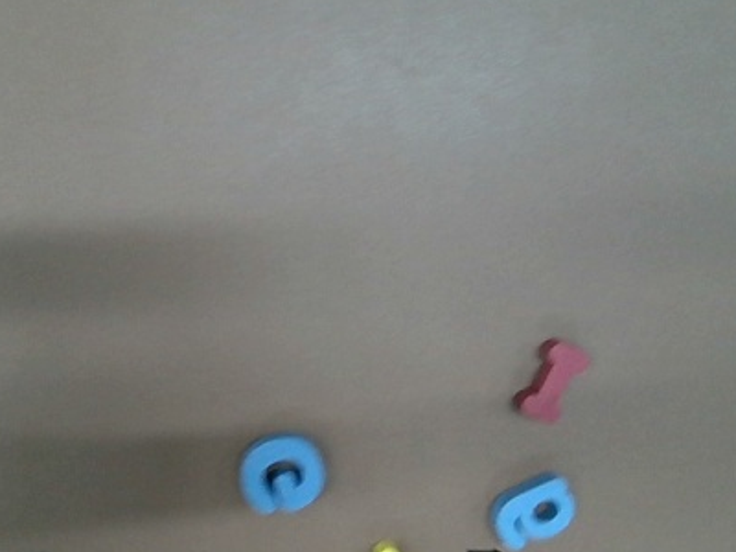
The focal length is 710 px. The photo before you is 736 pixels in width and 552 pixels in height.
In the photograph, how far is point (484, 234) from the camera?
0.914 feet

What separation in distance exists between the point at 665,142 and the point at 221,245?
0.572 ft

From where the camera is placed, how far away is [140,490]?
0.884ft

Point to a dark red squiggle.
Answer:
[551,379]

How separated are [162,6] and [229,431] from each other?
15.8 cm

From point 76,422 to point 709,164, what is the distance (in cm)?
26.5

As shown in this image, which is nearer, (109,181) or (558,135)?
(109,181)

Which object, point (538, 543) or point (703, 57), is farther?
point (538, 543)

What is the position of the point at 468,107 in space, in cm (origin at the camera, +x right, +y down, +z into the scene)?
(3.7, -6.2, 27.0)

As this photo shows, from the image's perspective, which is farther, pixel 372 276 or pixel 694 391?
pixel 694 391

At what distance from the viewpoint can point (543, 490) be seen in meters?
0.293

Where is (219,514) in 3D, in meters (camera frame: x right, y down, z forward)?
(-0.059, 0.095, 0.277)

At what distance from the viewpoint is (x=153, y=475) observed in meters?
0.270

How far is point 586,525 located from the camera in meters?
0.307

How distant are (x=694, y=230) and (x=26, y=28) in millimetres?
261

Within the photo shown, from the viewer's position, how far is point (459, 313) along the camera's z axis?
0.924ft

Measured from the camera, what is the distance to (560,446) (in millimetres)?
299

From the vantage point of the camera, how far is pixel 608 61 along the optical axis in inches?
10.88
